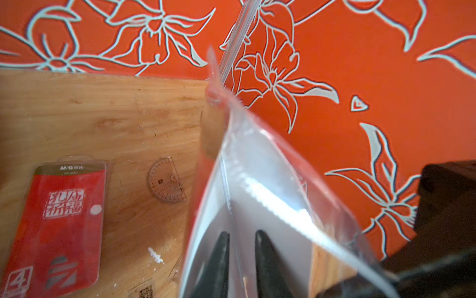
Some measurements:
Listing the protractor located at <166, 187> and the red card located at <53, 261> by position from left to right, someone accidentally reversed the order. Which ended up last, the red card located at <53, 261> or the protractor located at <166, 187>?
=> The red card
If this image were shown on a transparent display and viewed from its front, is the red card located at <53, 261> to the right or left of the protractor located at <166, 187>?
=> Left
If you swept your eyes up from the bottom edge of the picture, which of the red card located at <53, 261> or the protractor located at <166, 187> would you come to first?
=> The red card
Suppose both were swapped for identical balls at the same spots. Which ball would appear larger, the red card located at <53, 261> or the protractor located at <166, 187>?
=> The red card
